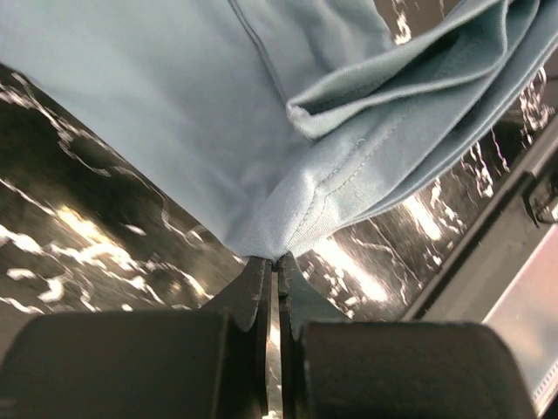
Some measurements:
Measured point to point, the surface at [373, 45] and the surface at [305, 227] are 19.8 centimeters apart.
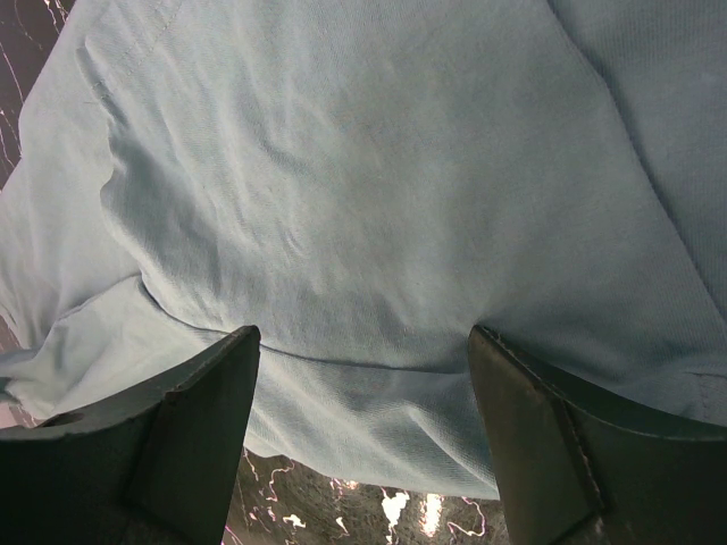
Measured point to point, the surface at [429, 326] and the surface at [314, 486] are 15.9 centimeters apart.
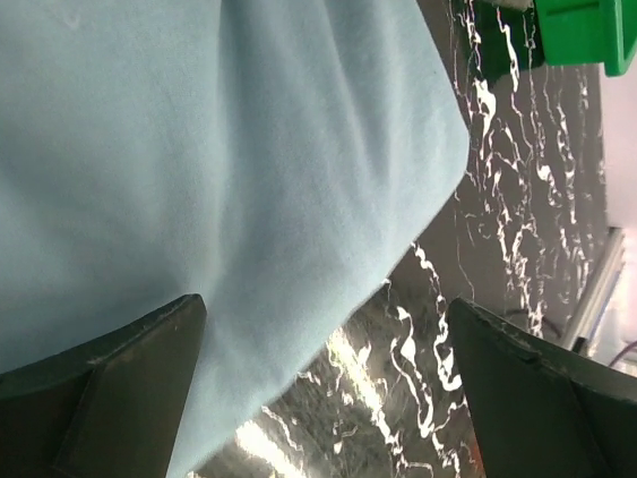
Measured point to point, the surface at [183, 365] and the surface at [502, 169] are 31.2 centimeters apart.
